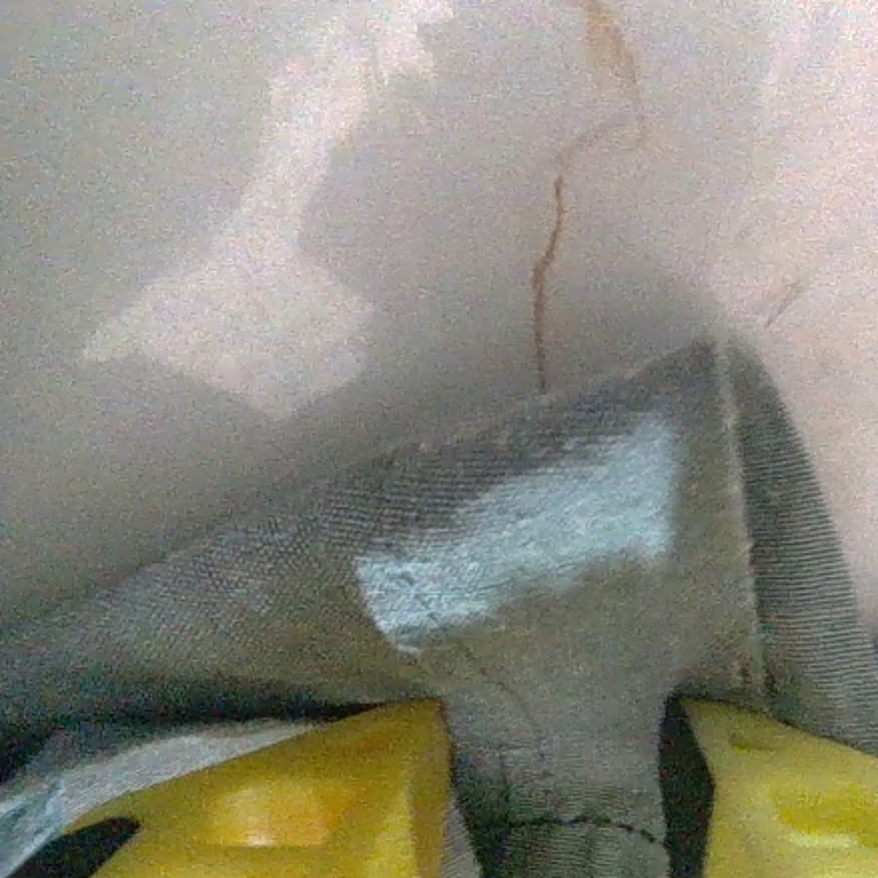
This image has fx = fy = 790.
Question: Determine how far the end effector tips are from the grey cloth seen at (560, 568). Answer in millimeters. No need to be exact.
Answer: 25

